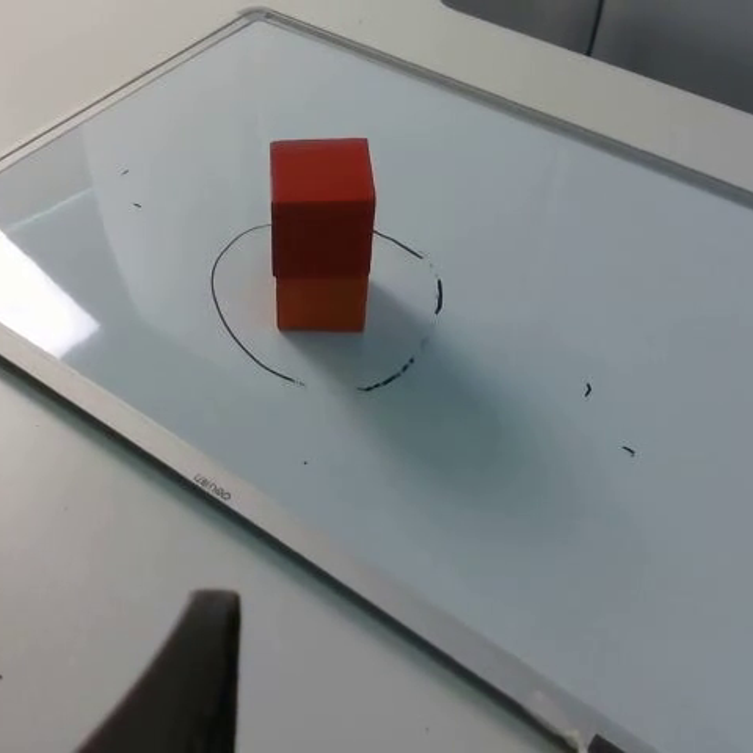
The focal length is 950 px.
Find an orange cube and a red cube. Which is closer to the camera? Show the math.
Orange cube: pixel (322, 303), depth ≈ 51.0 cm
Red cube: pixel (322, 206), depth ≈ 45.1 cm
Depths: 45.1 < 51.0
Closer: red cube
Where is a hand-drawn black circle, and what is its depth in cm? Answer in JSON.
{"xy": [250, 330], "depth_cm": 53.3}
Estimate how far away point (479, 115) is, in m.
0.681
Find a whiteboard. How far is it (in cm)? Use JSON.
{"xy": [61, 314], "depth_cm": 54.5}
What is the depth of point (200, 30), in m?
0.774
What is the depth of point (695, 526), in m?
0.448
